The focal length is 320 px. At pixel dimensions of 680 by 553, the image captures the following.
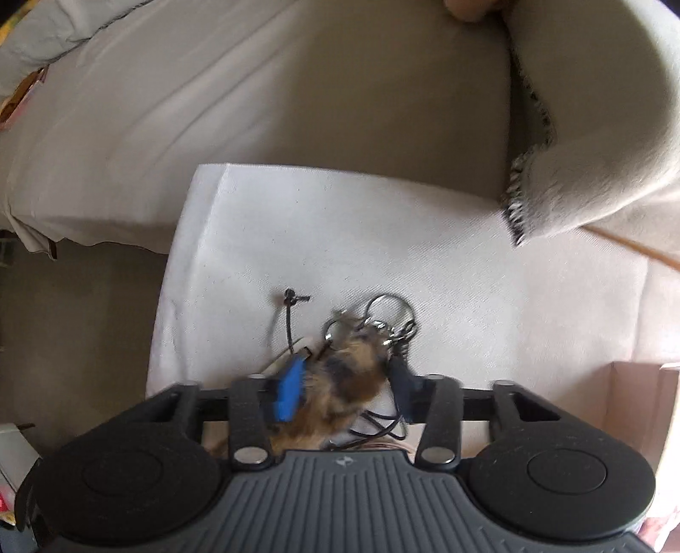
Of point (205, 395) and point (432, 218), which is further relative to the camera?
point (432, 218)

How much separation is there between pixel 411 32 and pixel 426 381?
0.379 m

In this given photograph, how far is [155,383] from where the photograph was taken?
0.201 metres

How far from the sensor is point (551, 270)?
171mm

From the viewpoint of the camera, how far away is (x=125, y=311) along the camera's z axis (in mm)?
760

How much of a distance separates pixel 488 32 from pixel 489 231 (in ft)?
0.995

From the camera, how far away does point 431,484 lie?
4.8 cm

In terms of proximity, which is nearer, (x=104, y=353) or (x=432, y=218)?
(x=432, y=218)

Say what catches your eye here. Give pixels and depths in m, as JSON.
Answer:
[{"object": "brown furry keychain toy", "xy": [344, 383], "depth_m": 0.135}, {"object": "white cloth-covered stool", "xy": [340, 229], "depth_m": 0.195}]

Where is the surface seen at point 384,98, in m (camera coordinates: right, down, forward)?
(0.039, -0.187, 0.271)

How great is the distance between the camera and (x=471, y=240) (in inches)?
7.16

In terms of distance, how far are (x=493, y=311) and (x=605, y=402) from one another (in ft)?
0.380

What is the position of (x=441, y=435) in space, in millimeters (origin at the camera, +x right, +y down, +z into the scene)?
(22, 33, 63)

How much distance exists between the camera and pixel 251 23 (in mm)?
313

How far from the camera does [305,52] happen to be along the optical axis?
0.955 ft

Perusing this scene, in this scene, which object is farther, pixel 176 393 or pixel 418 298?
pixel 418 298

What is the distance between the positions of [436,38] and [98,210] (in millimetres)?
504

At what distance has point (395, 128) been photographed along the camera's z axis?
10.48 inches
